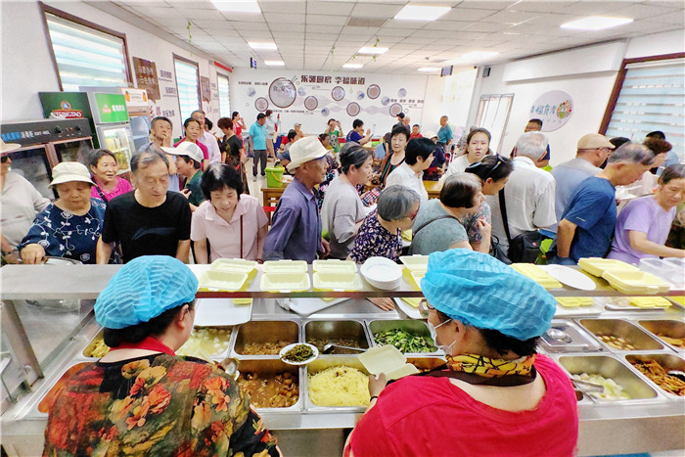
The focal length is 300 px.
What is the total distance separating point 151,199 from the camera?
234cm

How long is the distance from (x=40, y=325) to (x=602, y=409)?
9.93 feet

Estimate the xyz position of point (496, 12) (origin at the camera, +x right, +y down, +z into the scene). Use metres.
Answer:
(2.53, -3.55, 5.00)

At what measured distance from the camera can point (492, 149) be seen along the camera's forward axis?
38.3ft

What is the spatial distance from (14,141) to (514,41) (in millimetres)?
9157

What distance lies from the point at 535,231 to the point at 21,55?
613 centimetres

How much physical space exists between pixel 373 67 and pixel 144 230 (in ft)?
40.6

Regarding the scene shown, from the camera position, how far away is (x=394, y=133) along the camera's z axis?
512cm

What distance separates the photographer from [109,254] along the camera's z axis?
7.92 ft

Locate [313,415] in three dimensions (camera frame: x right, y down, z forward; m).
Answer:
(-0.14, 0.91, 1.48)

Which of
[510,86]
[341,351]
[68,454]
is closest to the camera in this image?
[68,454]

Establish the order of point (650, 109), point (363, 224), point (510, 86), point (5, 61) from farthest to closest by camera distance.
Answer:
point (510, 86) → point (650, 109) → point (5, 61) → point (363, 224)

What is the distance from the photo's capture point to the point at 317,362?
1839 mm

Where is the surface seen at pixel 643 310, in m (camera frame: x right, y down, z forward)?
(2.23, 0.61, 2.25)

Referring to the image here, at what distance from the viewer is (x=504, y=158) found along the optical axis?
2807 mm

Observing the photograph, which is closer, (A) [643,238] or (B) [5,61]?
(A) [643,238]

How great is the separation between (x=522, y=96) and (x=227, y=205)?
34.5 feet

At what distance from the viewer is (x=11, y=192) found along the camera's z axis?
264cm

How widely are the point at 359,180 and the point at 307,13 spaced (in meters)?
4.17

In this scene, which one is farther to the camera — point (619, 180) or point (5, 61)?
point (5, 61)

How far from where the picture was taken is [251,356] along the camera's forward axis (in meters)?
1.82

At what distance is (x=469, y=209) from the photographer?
7.38ft

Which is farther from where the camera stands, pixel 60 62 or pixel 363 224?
pixel 60 62
